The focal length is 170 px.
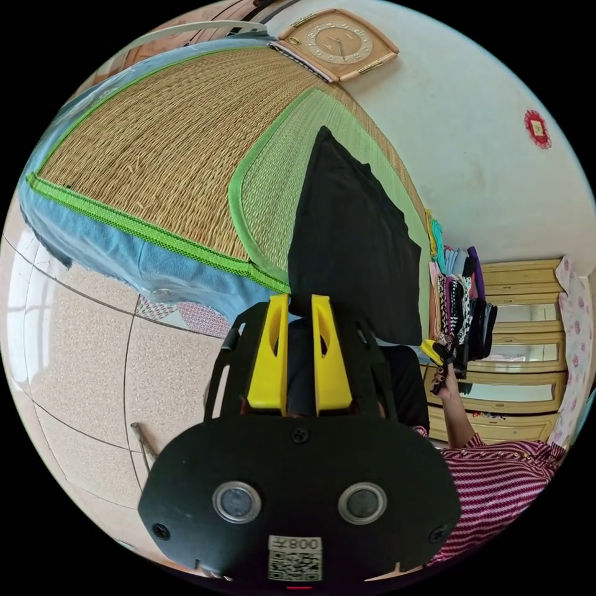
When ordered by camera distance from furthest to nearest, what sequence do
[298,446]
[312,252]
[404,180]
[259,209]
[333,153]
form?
[404,180] → [333,153] → [312,252] → [259,209] → [298,446]

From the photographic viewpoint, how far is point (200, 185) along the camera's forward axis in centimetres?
11.2

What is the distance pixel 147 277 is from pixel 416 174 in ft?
3.52

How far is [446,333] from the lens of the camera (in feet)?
1.83

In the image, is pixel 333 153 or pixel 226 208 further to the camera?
pixel 333 153

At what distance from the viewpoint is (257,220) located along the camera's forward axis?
143 mm

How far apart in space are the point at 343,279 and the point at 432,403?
4.910ft

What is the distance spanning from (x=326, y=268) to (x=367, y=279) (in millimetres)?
88

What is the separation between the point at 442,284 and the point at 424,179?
54.7cm

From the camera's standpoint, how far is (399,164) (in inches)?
21.08

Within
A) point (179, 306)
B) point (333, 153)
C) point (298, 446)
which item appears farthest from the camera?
point (179, 306)

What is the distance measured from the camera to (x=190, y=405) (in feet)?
1.45

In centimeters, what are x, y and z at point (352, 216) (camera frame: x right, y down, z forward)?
(8.0, -13.0, 23.5)

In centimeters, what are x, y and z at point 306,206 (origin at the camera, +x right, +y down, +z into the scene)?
(0.8, -11.1, 18.1)

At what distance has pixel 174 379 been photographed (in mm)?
420

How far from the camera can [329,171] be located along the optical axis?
0.21 m

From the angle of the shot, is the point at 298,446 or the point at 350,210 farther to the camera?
the point at 350,210

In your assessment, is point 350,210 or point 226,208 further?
point 350,210

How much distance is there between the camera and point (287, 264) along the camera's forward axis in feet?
0.53

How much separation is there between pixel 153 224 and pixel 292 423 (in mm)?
145

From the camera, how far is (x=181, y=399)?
427 millimetres

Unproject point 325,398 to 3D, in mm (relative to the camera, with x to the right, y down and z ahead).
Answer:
(10, 37, 62)

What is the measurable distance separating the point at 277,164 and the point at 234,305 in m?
0.17
